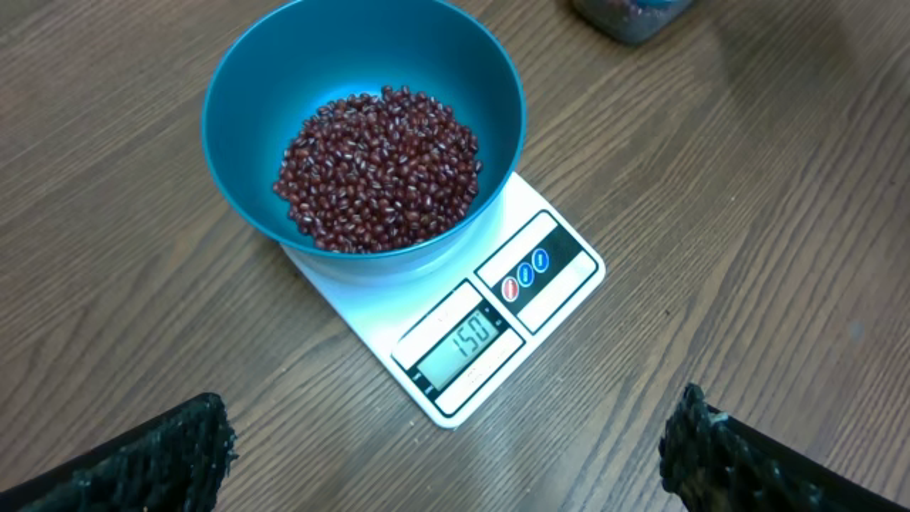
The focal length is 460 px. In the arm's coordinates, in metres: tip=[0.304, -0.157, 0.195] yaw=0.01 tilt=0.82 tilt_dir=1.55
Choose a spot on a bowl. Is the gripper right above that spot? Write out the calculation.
Bowl: at (330, 49)
Spot straight below the gripper: (442, 429)
Offset right in the image ~ -0.076 m
Offset up in the image ~ 0.222 m
Image right, in the arm's axes = (cos(yaw), sin(yaw)) = (cos(0.01), sin(0.01)) = (1.000, 0.010)
Image up, in the arm's axes = (-sin(yaw), cos(yaw)) = (-0.010, 1.000)
Move = offset right * image right + offset up * image up = -0.076 * (1.000, 0.010) + 0.222 * (-0.010, 1.000) = (-0.078, 0.221) m
New position = tip + move = (0.304, -0.157) + (-0.078, 0.221) = (0.226, 0.064) m
Length of the move = sqrt((-0.078)**2 + 0.221**2) = 0.234 m
Lined up (within 0.02 m)? 0.234 >= 0.02, so no
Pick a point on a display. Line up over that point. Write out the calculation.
Display: at (469, 339)
Spot straight below the gripper: (442, 429)
Offset right in the image ~ 0.016 m
Offset up in the image ~ 0.053 m
Image right, in the arm's axes = (cos(yaw), sin(yaw)) = (cos(0.01), sin(0.01)) = (1.000, 0.010)
Image up, in the arm's axes = (-sin(yaw), cos(yaw)) = (-0.010, 1.000)
Move = offset right * image right + offset up * image up = 0.016 * (1.000, 0.010) + 0.053 * (-0.010, 1.000) = (0.015, 0.053) m
New position = tip + move = (0.304, -0.157) + (0.015, 0.053) = (0.319, -0.104) m
Length of the move = sqrt(0.015**2 + 0.053**2) = 0.055 m
Lined up to begin with (within 0.02 m)? 0.055 >= 0.02, so no
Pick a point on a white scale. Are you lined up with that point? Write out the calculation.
White scale: at (452, 315)
Spot straight below the gripper: (442, 429)
Offset right in the image ~ 0.005 m
Offset up in the image ~ 0.068 m
Image right, in the arm's axes = (cos(yaw), sin(yaw)) = (cos(0.01), sin(0.01)) = (1.000, 0.010)
Image up, in the arm's axes = (-sin(yaw), cos(yaw)) = (-0.010, 1.000)
Move = offset right * image right + offset up * image up = 0.005 * (1.000, 0.010) + 0.068 * (-0.010, 1.000) = (0.004, 0.068) m
New position = tip + move = (0.304, -0.157) + (0.004, 0.068) = (0.308, -0.089) m
Length of the move = sqrt(0.004**2 + 0.068**2) = 0.068 m
Lined up (within 0.02 m)? 0.068 >= 0.02, so no
